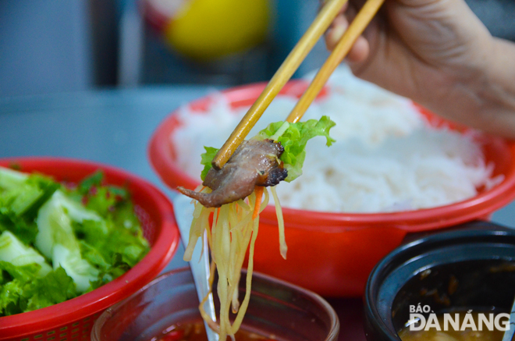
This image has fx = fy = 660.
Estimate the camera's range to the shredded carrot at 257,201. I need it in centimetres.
Depth: 35.8 cm.
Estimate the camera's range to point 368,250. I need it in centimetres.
Depth: 42.5 cm.
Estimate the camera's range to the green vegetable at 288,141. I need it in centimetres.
Depth: 35.7 cm.
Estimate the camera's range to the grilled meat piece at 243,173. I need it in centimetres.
Depth: 33.9 cm.
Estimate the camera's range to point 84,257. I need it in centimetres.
Depth: 42.4 cm.
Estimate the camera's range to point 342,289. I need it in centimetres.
Depth: 44.0 cm.
